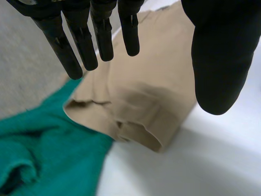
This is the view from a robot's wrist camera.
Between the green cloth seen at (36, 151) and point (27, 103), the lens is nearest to the green cloth seen at (36, 151).
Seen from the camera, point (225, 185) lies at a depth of 5.3 in.
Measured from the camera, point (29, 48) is 23.1 in away.
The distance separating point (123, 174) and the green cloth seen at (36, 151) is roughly 6.4 in.
